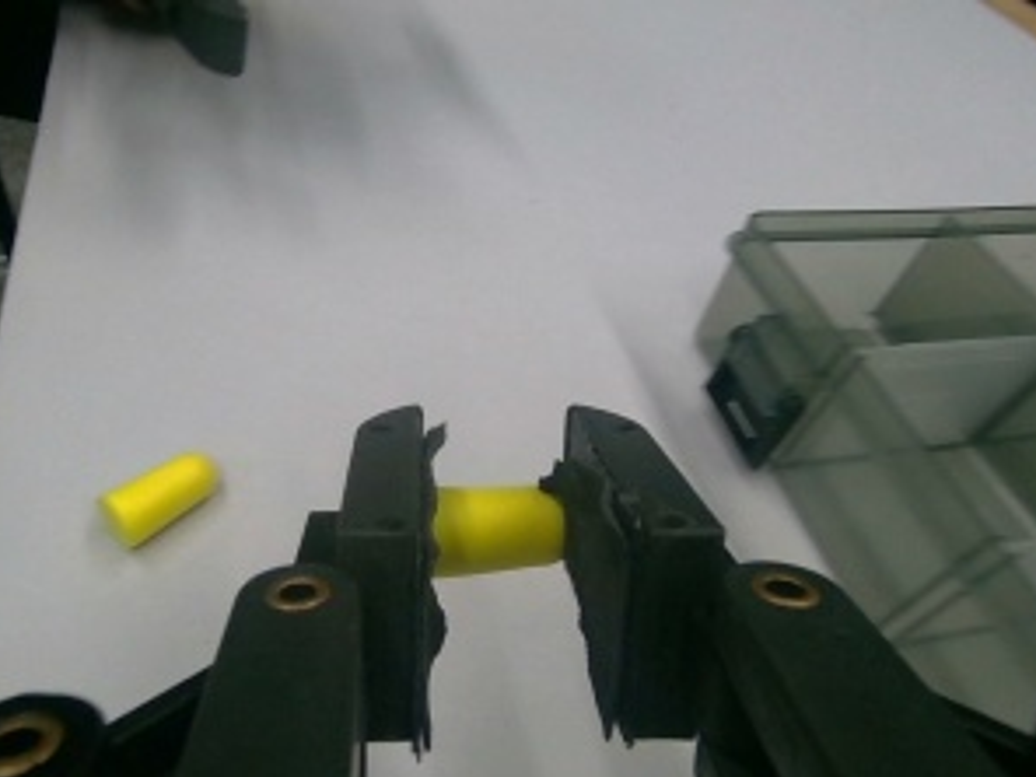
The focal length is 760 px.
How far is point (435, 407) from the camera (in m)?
0.196
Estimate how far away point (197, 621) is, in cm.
15.2
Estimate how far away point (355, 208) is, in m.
0.248
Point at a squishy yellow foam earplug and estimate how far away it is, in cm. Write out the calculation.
Position in the image: (176, 484)
Edge pixels: (109, 525), (219, 470)
Size in the image = sqrt((219 - 109)**2 + (525 - 470)**2) = 123 px
Real size ~ 2.5 cm
Distance = focal length * real size / size in the image = 760 * 2.5 / 123 = 15.4 cm
